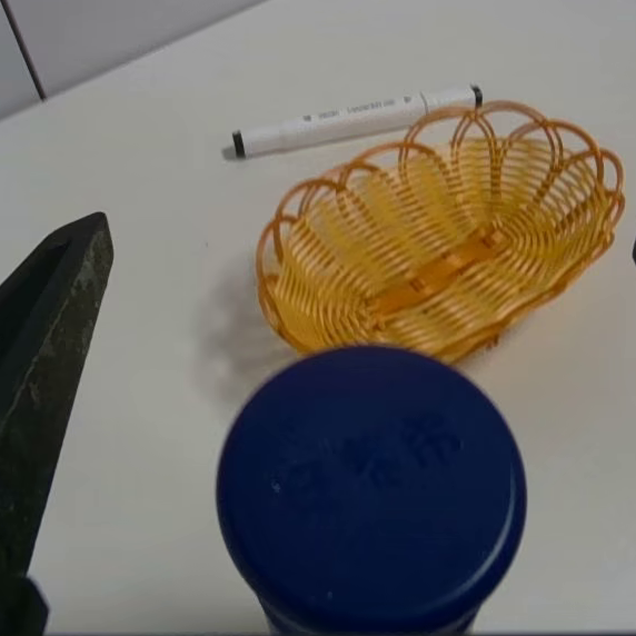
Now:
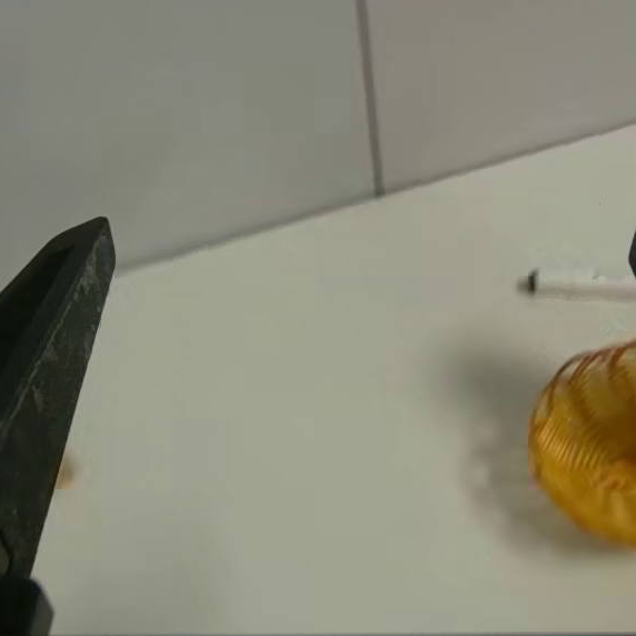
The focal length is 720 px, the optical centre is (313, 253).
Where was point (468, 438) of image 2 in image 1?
[199, 331]
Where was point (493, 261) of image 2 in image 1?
[192, 135]
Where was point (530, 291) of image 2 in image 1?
[240, 154]
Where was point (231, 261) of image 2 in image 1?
out of view
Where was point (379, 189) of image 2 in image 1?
[42, 93]
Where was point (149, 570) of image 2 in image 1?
out of view
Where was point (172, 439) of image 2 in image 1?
out of view
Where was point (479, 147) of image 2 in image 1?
[151, 21]
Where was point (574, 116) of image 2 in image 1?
out of view
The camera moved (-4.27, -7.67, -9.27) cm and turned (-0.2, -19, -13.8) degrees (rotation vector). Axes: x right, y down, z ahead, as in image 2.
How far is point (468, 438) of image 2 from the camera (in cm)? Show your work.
In image 1: (199, 331)
Lens distortion: small
Without the rotation = (199, 331) rotated by (0.2, 19, 13.8) degrees = (422, 328)
Shift in y = 328 - 438 = -110 px
Pixels from centre = 328 - 253 = 75 px
Depth = (focal length * move down - pixels from centre * move ahead) / shift = (720 * (-7.67) - 75 * (-9.27)) / (-110) = (-5522.4 - (-695.25)) / (-110) = -4827.15 / (-110) = 43.9 cm
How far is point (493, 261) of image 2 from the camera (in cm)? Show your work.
In image 1: (192, 135)
Lens distortion: small
Without the rotation = (192, 135) rotated by (0.2, 19, 13.8) degrees = (463, 135)
Shift in y = 135 - 261 = -126 px
Pixels from centre = 135 - 253 = -118 px
Depth = (focal length * move down - pixels from centre * move ahead) / shift = (720 * (-7.67) - (-118) * (-9.27)) / (-126) = (-5522.4 - 1093.86) / (-126) = -6616.26 / (-126) = 52.5 cm
